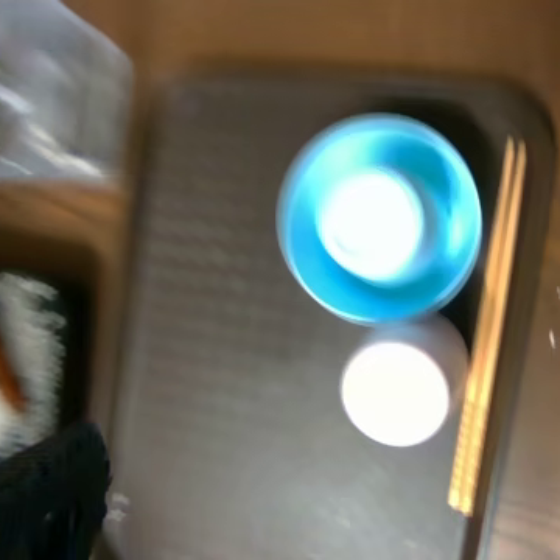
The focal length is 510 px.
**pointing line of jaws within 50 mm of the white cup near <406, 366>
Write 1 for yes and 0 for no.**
0

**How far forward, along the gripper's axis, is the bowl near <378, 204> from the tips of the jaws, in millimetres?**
176 mm

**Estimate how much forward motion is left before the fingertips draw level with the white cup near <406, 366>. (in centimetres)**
14.3 cm

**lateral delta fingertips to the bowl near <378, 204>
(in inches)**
right by 0.6 in

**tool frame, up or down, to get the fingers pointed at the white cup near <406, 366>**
down

